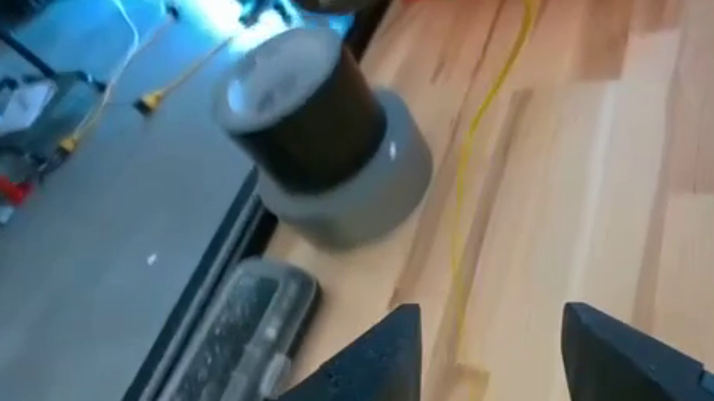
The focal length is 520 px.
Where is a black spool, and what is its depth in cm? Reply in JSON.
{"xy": [297, 111], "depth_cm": 33.3}
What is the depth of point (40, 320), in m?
1.910
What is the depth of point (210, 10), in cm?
299.4
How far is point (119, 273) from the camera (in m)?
1.894
